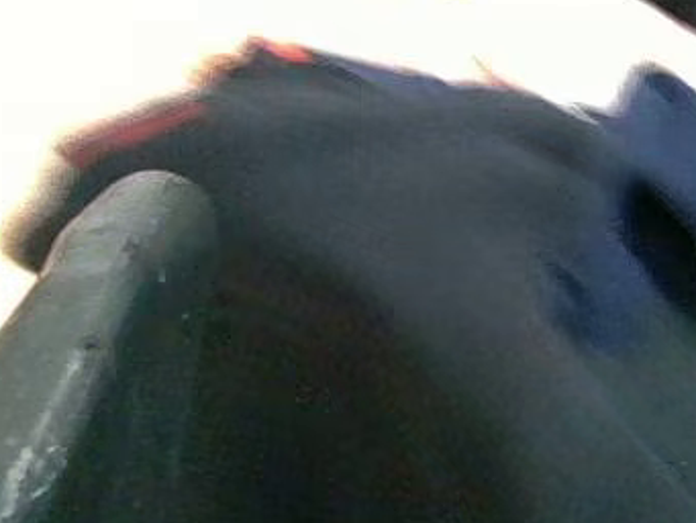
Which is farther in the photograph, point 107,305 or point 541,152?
point 541,152

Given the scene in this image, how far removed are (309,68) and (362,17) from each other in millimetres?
204

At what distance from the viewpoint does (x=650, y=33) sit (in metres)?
0.43

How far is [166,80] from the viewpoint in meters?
0.37

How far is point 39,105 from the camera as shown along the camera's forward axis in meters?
0.35

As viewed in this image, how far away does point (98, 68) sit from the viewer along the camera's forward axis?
1.236 ft

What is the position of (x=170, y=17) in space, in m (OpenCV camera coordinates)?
(-0.090, -0.124, 0.417)

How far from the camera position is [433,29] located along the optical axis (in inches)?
16.48

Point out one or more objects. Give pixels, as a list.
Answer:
- navy garment [558,305]

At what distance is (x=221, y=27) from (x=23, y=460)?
378 millimetres

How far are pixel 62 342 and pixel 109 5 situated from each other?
0.40m

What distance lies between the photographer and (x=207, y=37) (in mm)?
403

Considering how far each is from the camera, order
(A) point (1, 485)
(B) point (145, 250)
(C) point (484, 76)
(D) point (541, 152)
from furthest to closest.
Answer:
(C) point (484, 76) → (D) point (541, 152) → (B) point (145, 250) → (A) point (1, 485)

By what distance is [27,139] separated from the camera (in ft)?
1.08

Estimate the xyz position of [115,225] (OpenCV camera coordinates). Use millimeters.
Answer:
(-23, -4, 83)

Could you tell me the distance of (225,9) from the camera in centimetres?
42.7

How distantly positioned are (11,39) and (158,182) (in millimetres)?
341
